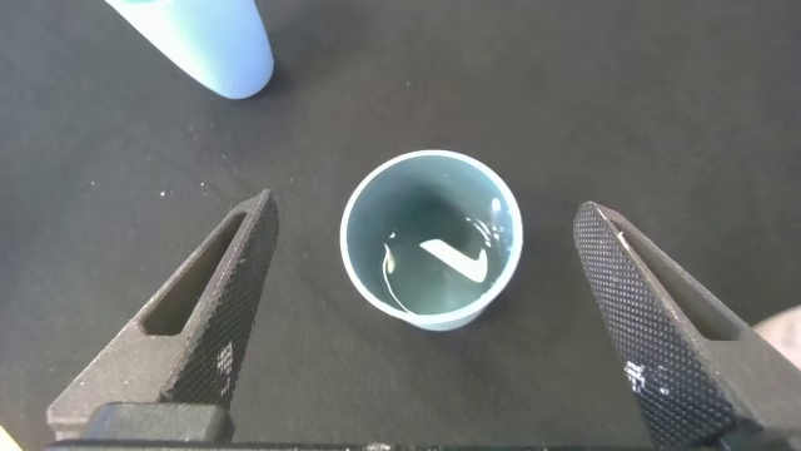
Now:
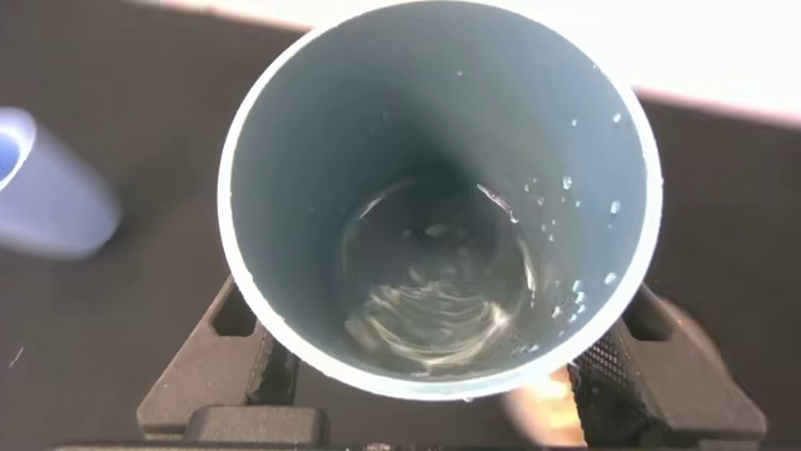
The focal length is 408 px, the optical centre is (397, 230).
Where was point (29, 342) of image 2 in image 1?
[173, 181]
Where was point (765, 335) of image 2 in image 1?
out of view
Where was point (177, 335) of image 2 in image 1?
[329, 208]
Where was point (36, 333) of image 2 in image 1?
[181, 174]
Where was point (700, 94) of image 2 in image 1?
out of view
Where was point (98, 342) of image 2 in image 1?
[243, 197]
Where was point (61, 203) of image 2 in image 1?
[232, 29]
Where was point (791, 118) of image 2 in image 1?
out of view
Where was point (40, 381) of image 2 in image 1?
[183, 223]
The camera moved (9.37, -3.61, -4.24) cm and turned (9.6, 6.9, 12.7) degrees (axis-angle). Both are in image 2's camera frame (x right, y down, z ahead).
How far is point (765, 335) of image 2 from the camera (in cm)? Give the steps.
In image 1: out of view, so can't triangulate
Depth ≈ 27.4 cm
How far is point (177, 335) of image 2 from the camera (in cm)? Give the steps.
In image 1: (329, 208)
Lens distortion: small
Corrected for the turn = (329, 208) rotated by (-9.6, -6.9, -12.7) degrees = (281, 298)
Parallax in x = 281 − 177 = 104 px
Pixels from centre = 281 − 397 = -116 px
Depth = (focal length × move right − pixels from centre × move ahead) / parallax = (408 × 9.37 − (-116) × (-4.24)) / 104 = (3822.96 − 491.84) / 104 = 3331.12 / 104 = 32.0 cm
